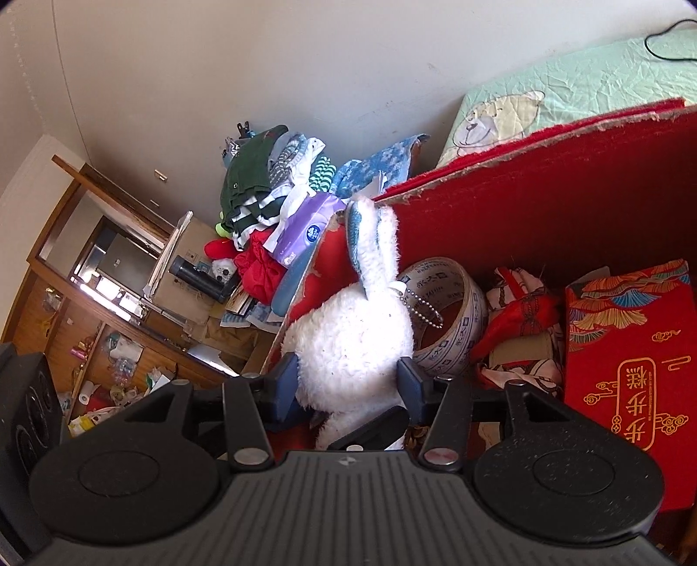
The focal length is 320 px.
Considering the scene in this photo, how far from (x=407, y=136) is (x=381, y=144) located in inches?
3.09

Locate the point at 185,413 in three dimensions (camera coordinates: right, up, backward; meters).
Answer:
(-0.041, -0.033, -0.069)

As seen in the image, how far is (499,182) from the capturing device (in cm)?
14.9

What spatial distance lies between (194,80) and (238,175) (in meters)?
0.40

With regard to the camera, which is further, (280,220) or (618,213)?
(280,220)

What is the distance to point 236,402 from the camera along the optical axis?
78 millimetres

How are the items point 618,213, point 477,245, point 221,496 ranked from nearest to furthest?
1. point 221,496
2. point 618,213
3. point 477,245

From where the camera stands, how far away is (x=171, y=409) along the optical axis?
2.73 inches

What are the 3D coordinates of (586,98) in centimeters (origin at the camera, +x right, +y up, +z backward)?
(28.3, 22.2, -26.4)

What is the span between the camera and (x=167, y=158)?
3.972 feet

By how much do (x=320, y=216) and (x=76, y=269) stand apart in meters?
4.44

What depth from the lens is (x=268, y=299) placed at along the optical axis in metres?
0.60

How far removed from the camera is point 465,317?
0.19 metres

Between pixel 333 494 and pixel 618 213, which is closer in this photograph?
pixel 333 494

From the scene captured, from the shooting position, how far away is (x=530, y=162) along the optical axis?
13.0cm

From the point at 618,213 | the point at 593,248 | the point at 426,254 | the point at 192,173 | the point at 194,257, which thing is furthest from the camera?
the point at 192,173

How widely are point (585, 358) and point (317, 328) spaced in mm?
136

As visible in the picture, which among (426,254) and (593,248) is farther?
(426,254)

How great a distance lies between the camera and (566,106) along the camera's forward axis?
284mm

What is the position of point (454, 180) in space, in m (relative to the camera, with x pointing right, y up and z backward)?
(0.056, 0.055, -0.162)

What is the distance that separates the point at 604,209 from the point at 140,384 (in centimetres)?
262.7

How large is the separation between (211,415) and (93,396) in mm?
2653

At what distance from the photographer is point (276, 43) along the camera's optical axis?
1.788 feet
